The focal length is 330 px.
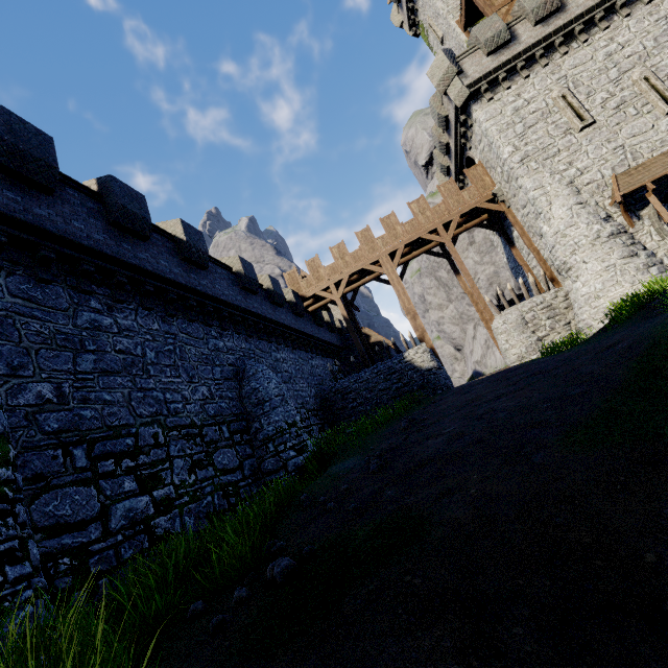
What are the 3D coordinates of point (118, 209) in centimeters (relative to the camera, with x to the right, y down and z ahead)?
(-687, -398, 1065)

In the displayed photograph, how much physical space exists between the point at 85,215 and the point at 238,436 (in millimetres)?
8643

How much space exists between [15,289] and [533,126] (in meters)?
22.6

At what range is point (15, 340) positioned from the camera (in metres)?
7.16

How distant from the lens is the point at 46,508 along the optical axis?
6.36 metres

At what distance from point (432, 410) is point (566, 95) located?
17.8 m

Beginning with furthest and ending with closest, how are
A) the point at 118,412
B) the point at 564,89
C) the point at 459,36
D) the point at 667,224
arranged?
the point at 459,36
the point at 564,89
the point at 667,224
the point at 118,412

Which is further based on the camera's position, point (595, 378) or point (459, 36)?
point (459, 36)

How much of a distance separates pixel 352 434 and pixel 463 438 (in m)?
8.70

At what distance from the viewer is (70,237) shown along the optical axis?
8961mm

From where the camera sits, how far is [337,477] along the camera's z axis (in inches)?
344

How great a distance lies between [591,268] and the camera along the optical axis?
15352mm

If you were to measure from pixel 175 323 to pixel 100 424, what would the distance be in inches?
192

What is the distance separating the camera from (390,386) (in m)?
19.9

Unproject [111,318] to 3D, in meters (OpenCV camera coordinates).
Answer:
(-6.45, -0.44, 9.66)

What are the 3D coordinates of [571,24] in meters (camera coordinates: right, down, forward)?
(12.30, -16.03, 17.30)

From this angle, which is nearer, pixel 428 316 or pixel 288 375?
pixel 288 375

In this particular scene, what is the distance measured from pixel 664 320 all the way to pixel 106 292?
47.8 feet

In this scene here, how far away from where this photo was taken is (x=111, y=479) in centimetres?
766

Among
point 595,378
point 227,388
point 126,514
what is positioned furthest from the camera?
point 227,388

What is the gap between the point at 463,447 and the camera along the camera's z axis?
21.5ft

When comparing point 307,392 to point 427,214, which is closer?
point 307,392

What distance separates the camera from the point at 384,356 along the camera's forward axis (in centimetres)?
3189
